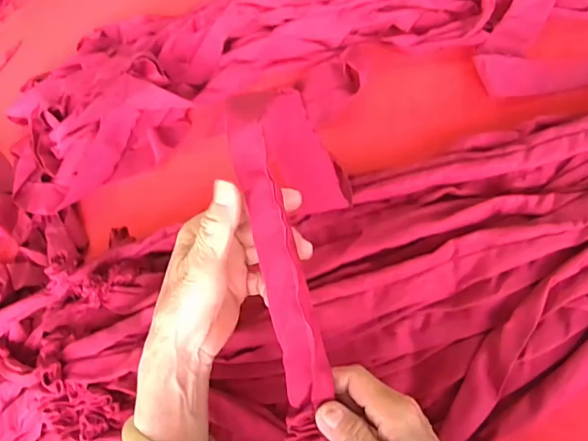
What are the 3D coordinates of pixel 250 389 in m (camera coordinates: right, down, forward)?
(-0.035, 0.135, 0.372)

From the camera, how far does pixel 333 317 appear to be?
0.358 m

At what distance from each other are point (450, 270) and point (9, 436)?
1.556 ft

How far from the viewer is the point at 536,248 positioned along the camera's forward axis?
1.079 feet

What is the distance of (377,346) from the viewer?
0.354 meters

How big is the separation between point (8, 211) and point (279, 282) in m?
0.578

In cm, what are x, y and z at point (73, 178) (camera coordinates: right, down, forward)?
(-29.4, -6.0, 60.0)

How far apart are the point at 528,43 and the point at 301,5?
26.4 centimetres

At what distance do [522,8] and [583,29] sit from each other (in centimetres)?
7.5

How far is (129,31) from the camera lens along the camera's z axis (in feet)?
2.418

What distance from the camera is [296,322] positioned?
0.277 meters

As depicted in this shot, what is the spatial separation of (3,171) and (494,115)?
782mm

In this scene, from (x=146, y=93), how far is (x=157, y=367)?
16.52 inches

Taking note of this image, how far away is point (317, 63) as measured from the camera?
55.8 centimetres

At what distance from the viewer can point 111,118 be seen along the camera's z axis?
1.986 feet

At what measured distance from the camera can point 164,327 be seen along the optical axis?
0.282m

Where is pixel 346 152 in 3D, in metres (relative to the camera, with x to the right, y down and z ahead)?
(0.054, -0.071, 0.497)

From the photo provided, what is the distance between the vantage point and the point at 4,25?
1.382 m
